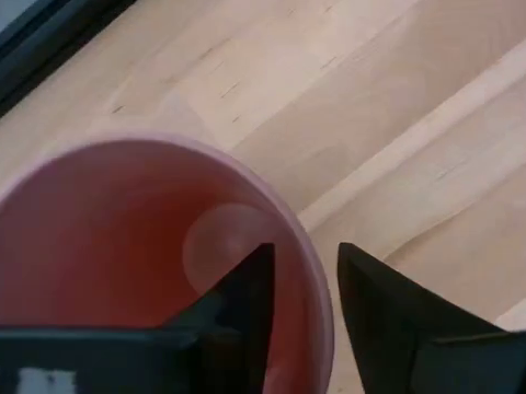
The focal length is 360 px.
Q1. Before grasping the cup at (x=104, y=252), does the gripper need to go left?
A1. yes

Q2. how far is the cup at (x=104, y=252) in front of gripper along the direction its pointing
(in inches) Number only.
A2. 0.8

